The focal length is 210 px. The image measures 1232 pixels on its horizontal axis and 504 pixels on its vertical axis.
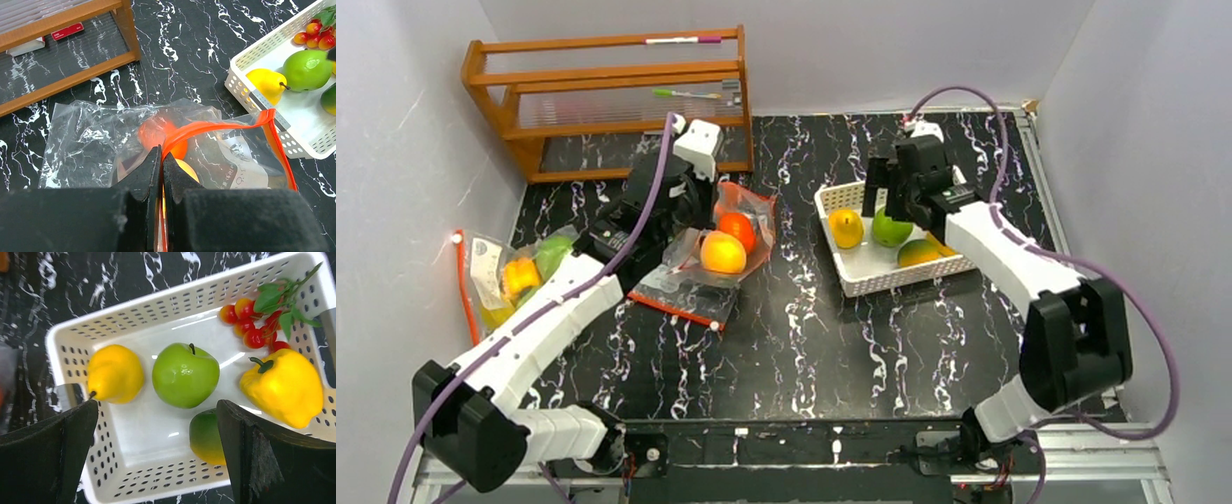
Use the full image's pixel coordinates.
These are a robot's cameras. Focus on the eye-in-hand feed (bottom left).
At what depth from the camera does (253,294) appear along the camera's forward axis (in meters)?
0.26

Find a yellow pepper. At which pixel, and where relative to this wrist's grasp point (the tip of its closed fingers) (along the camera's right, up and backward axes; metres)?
[283, 387], offset (0.126, 0.009, -0.061)

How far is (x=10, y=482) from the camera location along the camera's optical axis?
0.06 metres

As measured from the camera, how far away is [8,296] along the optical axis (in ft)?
1.06

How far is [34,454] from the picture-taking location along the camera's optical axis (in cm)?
7.5

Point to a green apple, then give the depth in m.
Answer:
(184, 375), 0.217 m

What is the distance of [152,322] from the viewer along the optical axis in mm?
275

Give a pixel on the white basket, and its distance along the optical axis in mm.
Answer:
[173,302], 230 mm

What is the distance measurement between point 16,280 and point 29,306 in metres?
0.05

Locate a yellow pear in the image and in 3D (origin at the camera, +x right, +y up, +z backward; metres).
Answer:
(114, 373), at (-0.059, 0.007, -0.226)

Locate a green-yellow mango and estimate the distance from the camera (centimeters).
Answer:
(208, 438), 22.0 centimeters

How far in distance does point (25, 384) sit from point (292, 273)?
1.282 ft

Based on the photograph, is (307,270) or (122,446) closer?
(307,270)

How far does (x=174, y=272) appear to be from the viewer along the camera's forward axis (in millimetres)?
292

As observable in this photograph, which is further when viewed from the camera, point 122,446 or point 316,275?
point 122,446

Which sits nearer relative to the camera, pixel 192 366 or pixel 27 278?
pixel 192 366

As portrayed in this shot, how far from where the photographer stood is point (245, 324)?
0.25 metres

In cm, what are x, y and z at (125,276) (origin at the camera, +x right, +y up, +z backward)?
(-6.2, 15.1, -30.0)

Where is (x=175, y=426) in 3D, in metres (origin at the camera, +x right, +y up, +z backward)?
(0.010, -0.066, -0.292)

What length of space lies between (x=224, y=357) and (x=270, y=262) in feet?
0.39

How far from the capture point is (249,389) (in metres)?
0.23

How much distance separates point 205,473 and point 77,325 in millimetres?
218
